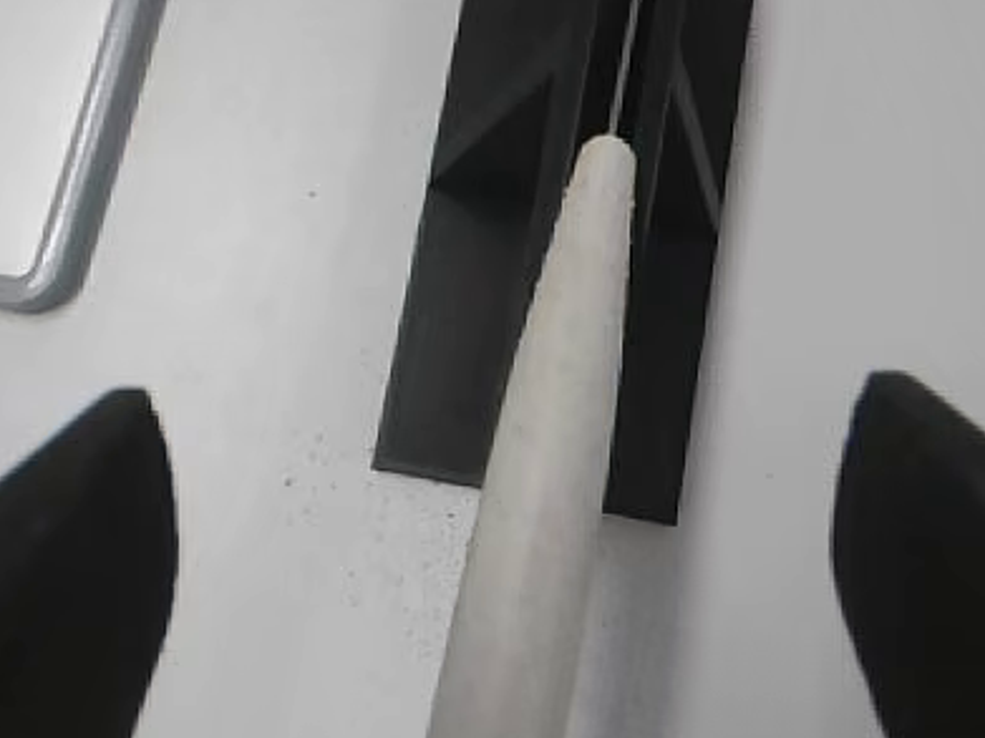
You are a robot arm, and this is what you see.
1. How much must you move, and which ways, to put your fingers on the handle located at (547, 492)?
0.5cm right, 3.6cm down, 4.5cm forward
